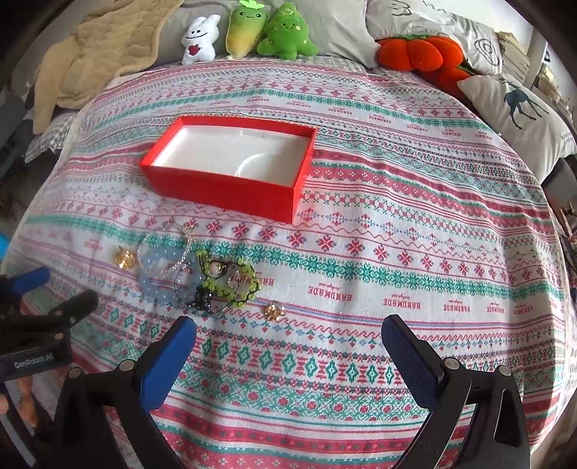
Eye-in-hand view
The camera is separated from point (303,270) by 20 centimeters.
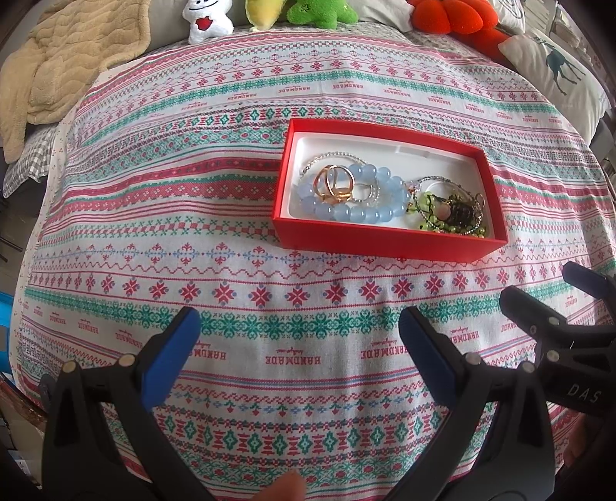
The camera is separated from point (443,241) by 14 centimeters.
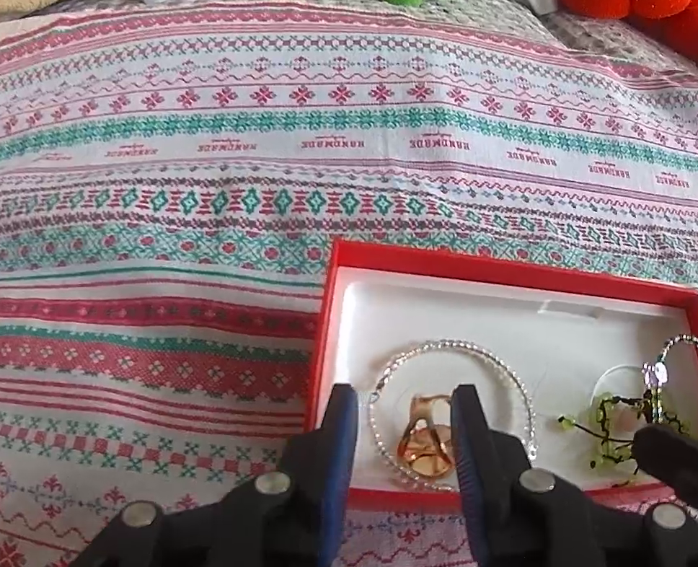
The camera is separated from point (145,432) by 17 centimeters.
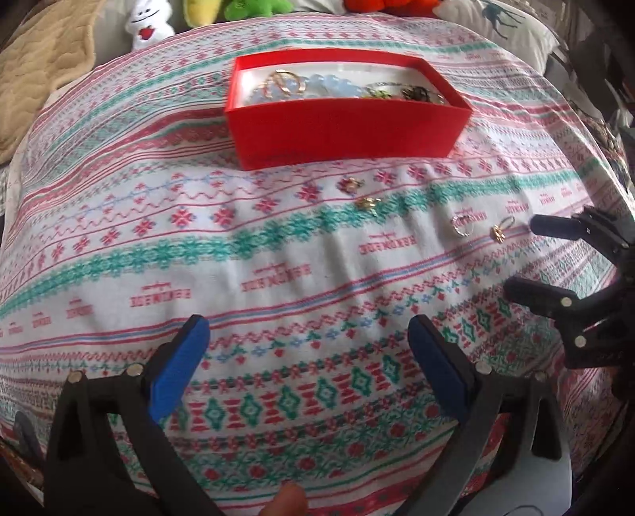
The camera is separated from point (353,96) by 15 centimeters.
